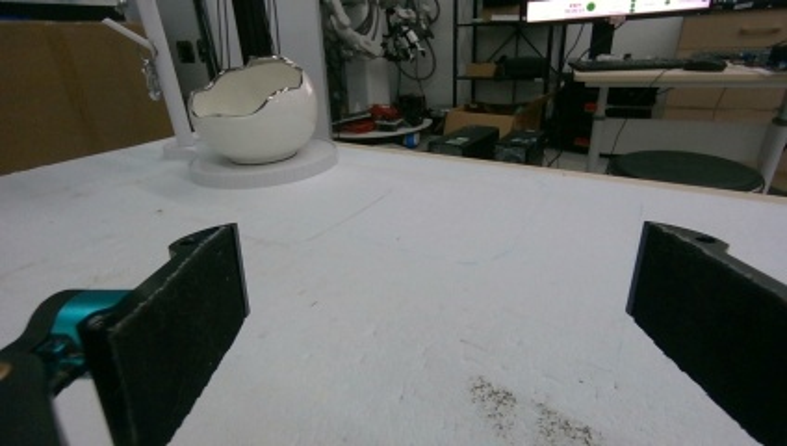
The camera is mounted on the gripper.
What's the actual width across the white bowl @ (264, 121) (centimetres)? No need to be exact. 12
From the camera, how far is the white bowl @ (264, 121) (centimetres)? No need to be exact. 39
